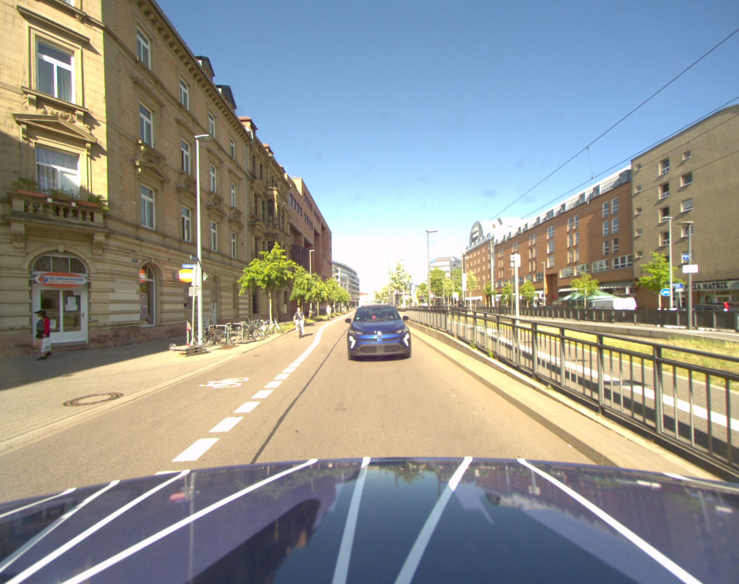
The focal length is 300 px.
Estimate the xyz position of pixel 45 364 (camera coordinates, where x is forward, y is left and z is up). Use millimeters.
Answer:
(9291, 10231, -2288)

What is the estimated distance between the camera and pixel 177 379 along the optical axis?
7.31 meters

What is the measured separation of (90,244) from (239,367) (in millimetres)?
8312

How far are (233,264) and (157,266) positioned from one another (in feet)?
26.6

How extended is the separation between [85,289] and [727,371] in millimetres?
19733

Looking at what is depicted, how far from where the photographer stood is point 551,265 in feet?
199

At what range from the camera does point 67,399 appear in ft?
19.0

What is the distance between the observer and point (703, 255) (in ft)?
101

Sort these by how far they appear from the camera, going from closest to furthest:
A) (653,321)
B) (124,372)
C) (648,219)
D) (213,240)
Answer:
(124,372) → (653,321) → (213,240) → (648,219)

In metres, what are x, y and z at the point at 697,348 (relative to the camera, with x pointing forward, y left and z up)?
(10.08, -10.98, -1.92)

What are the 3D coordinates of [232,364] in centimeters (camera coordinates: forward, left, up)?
(945, 438, -231)

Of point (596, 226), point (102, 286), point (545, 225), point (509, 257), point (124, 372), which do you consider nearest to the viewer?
point (124, 372)

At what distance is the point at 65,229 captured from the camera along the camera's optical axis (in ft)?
34.1

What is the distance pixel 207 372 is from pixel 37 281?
7743mm

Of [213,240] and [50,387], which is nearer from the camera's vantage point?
[50,387]

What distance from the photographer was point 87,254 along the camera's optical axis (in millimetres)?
11437

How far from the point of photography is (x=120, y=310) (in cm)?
1240

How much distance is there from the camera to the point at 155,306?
584 inches

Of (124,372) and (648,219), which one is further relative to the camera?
(648,219)

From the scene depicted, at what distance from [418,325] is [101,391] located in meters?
13.5

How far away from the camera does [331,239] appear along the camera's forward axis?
261ft

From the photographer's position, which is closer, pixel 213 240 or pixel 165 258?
pixel 165 258

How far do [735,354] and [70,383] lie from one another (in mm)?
18317
